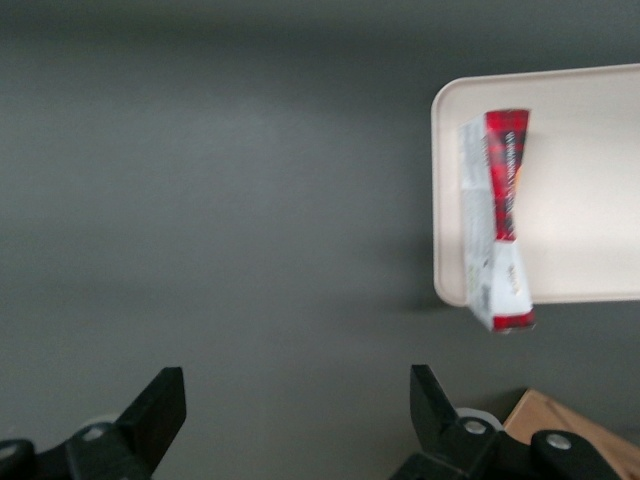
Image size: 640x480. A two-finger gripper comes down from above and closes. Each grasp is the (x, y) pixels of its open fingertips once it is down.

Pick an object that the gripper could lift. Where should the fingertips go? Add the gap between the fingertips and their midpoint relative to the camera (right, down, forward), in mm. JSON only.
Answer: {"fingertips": [[462, 215], [529, 218]], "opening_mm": 68, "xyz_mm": [178, -29, 398]}

